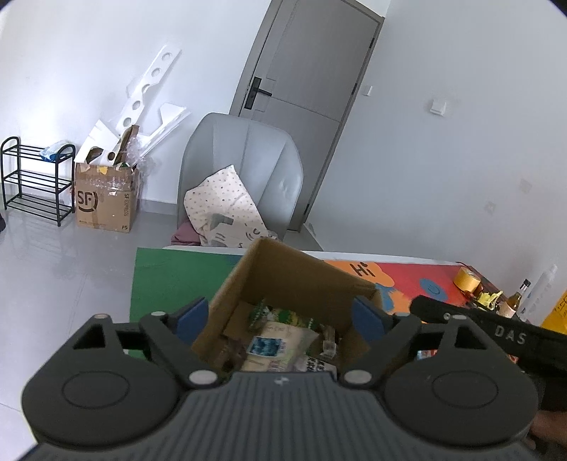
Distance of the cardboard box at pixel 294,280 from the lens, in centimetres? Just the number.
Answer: 30.9
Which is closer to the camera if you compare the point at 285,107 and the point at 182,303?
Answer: point at 182,303
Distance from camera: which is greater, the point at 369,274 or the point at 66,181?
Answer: point at 66,181
